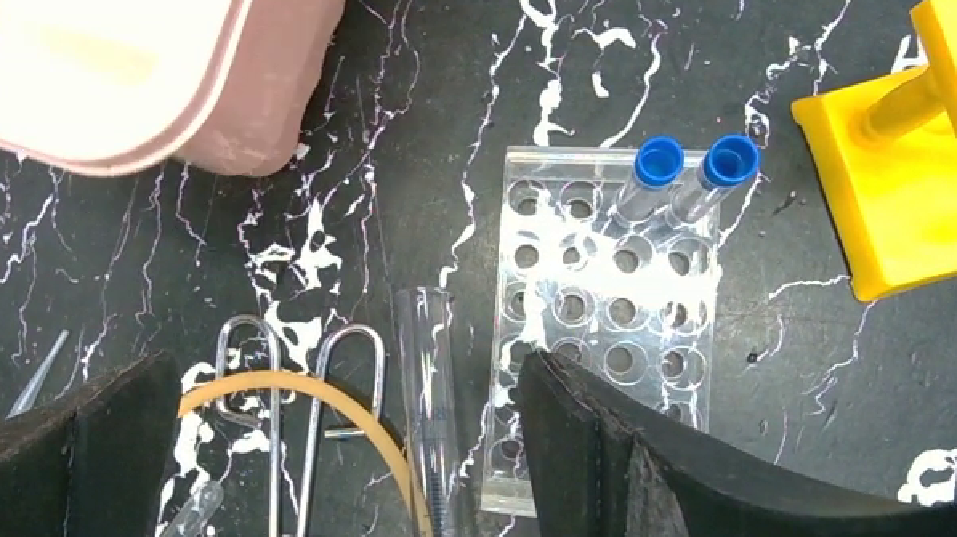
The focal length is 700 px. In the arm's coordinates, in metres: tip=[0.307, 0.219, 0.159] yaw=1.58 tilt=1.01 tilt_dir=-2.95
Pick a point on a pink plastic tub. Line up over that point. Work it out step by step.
Pink plastic tub: at (96, 28)
Where the gripper would land: (454, 361)
Gap right in the image ≈ -0.169 m
Gap up in the image ≈ 0.162 m
Image right, in the arm's axes = (cos(yaw), sin(yaw)) = (cos(1.58), sin(1.58)) = (-0.009, 1.000)
Image up, in the arm's axes = (-sin(yaw), cos(yaw)) = (-1.000, -0.009)
Move = gap right × image right + gap up × image up = -0.169 × (-0.009, 1.000) + 0.162 × (-1.000, -0.009) = (-0.160, -0.170) m
Target = tip + move = (0.307, 0.219) + (-0.160, -0.170) = (0.147, 0.049) m
Distance to move = √((-0.160)² + (-0.170)²) = 0.233 m
Lined up to begin with (within 0.02 m)? 0.233 ≥ 0.02, so no
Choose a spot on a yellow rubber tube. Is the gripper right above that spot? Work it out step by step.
Yellow rubber tube: at (257, 380)
Where the gripper would land: (454, 361)
Gap right in the image ≈ -0.083 m
Gap up in the image ≈ -0.007 m
Image right, in the arm's axes = (cos(yaw), sin(yaw)) = (cos(1.58), sin(1.58)) = (-0.009, 1.000)
Image up, in the arm's axes = (-sin(yaw), cos(yaw)) = (-1.000, -0.009)
Move = gap right × image right + gap up × image up = -0.083 × (-0.009, 1.000) + (-0.007) × (-1.000, -0.009) = (0.008, -0.083) m
Target = tip + move = (0.307, 0.219) + (0.008, -0.083) = (0.315, 0.136) m
Distance to move = √(0.008² + (-0.083)²) = 0.083 m
Lined up (within 0.02 m)? 0.083 ≥ 0.02, so no
